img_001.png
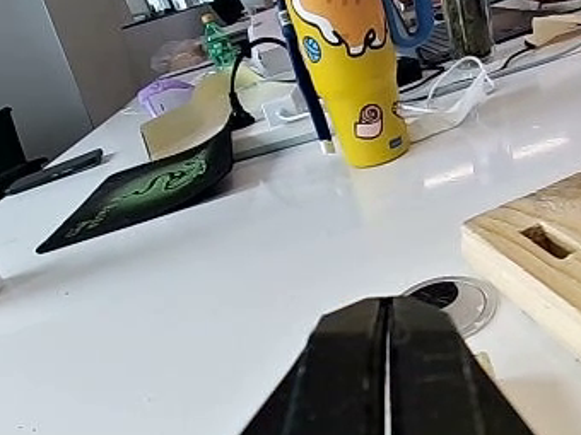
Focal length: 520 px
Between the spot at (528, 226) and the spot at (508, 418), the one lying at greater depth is the spot at (528, 226).
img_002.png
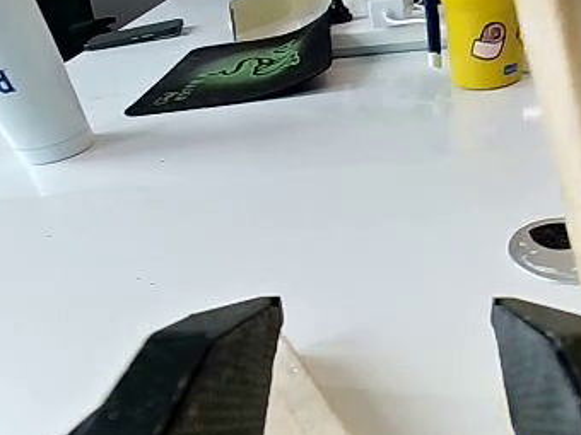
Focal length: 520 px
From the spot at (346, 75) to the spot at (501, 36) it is 19 cm.
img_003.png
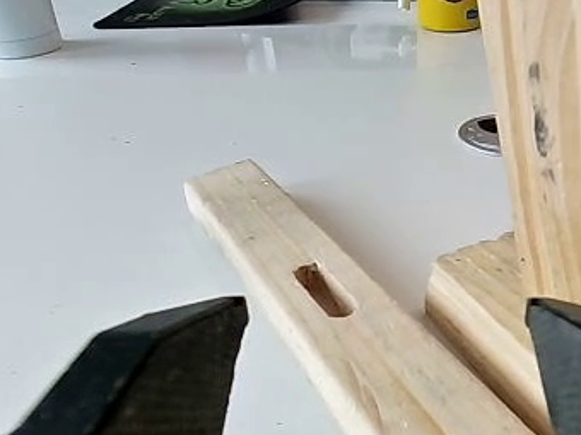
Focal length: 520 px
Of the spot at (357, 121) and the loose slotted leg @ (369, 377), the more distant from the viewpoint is the spot at (357, 121).
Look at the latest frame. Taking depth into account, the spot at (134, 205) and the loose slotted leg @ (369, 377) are 18 cm apart.
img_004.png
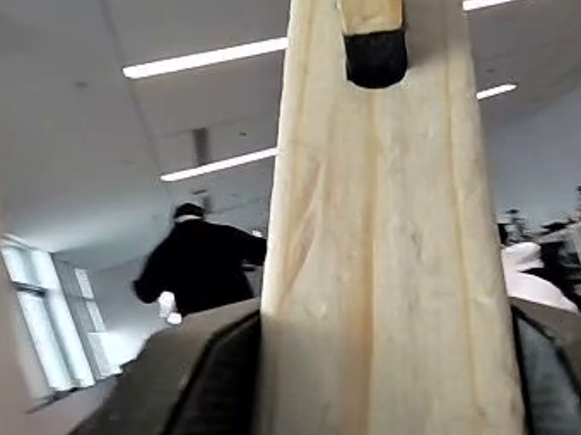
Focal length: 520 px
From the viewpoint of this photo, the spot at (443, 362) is 7 cm away.
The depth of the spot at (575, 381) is 6 cm.
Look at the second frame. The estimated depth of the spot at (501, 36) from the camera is 45 cm.
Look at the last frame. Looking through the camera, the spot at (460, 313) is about 8 cm away.
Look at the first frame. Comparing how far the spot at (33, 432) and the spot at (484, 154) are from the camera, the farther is the spot at (484, 154).
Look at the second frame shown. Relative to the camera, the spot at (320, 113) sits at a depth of 50 cm.
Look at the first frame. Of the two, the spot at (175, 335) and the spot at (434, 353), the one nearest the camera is the spot at (434, 353).
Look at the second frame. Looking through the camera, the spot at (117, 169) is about 48 cm away.
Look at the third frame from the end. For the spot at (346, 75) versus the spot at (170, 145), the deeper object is the spot at (346, 75).
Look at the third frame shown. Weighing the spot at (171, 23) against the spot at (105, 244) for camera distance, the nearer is the spot at (105, 244).
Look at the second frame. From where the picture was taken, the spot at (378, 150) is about 40 cm away.
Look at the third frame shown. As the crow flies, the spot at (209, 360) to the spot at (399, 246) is 15 cm.
